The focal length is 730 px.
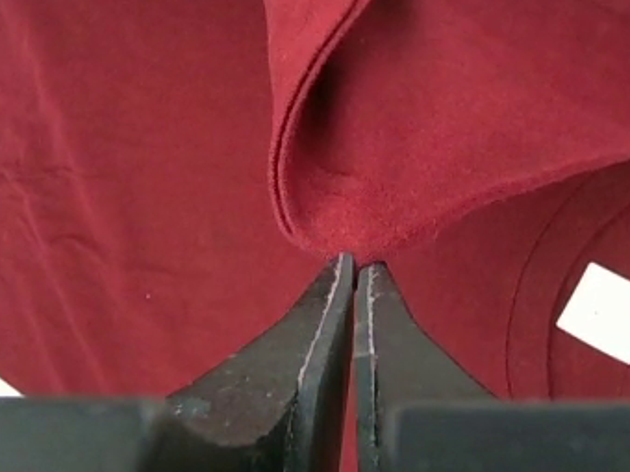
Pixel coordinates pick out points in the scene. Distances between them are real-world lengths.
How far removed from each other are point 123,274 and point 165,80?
0.12m

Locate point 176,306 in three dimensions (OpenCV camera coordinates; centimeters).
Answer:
(-7.8, 4.0, 43.0)

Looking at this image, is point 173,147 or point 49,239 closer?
point 173,147

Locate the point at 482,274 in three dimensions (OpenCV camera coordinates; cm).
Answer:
(7.6, 1.8, 32.6)

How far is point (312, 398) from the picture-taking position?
3.12 inches

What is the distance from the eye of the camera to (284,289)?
388 mm

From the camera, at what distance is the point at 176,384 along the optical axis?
1.434 ft

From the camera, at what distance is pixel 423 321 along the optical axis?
1.130ft

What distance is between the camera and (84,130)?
1.493ft

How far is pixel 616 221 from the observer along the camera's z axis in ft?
0.95

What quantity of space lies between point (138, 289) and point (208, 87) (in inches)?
5.07

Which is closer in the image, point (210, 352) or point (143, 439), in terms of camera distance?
point (143, 439)

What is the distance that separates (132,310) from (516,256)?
0.788 feet

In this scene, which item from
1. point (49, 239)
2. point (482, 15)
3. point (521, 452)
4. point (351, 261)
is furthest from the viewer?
point (49, 239)

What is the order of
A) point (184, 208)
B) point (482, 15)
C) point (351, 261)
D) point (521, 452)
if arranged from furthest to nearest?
point (184, 208) > point (482, 15) > point (351, 261) > point (521, 452)

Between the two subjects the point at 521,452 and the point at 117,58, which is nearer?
the point at 521,452

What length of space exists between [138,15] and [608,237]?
0.29 meters

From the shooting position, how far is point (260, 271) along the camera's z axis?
1.297 ft

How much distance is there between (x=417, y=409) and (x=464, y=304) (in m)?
0.31

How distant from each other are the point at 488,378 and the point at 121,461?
31.3 centimetres

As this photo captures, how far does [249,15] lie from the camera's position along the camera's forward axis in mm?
384

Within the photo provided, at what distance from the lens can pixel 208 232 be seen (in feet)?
1.35

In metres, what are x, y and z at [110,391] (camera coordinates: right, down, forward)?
(-0.125, 0.095, 0.466)
